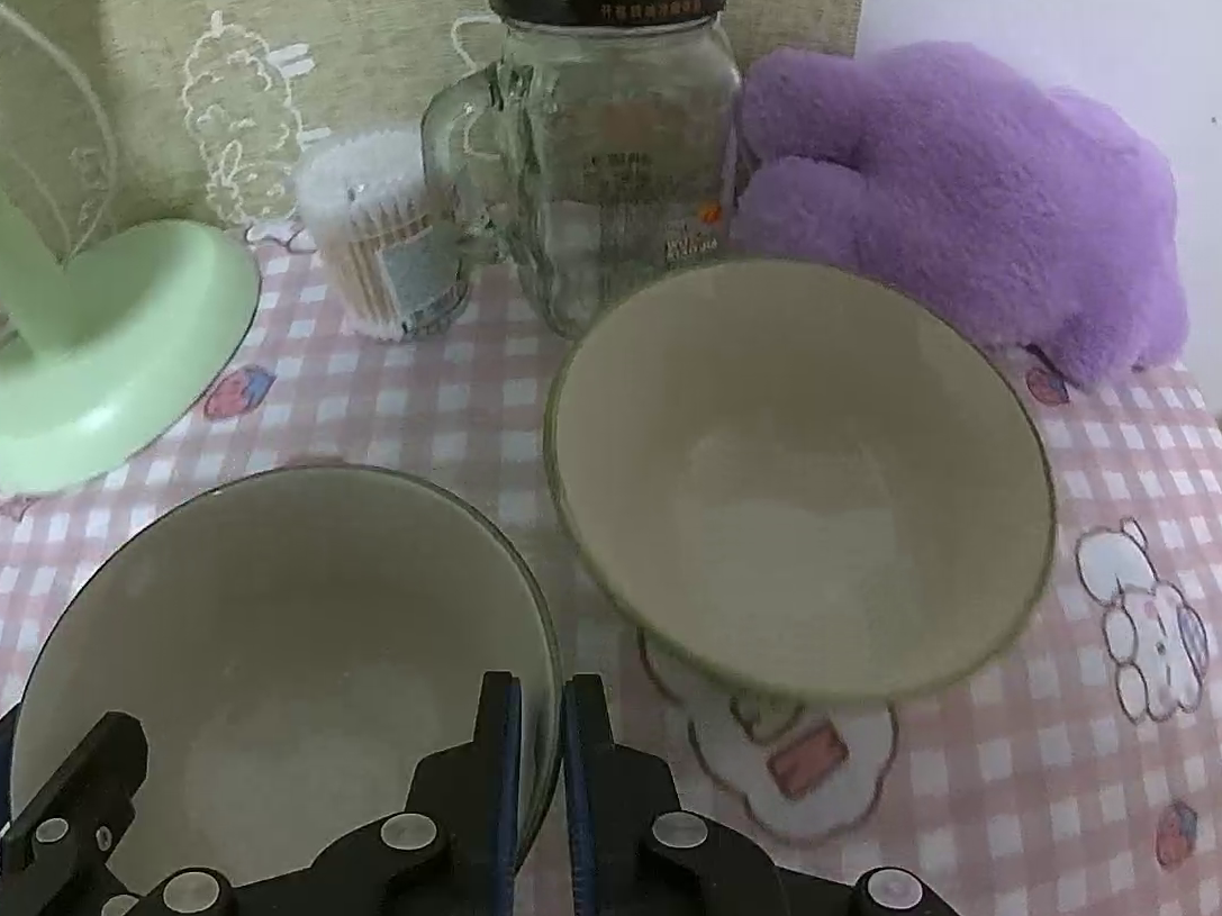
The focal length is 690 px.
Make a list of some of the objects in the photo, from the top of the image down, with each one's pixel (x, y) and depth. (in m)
cotton swab container: [363, 200]; 0.213 m
purple plush toy: [1016, 211]; 0.189 m

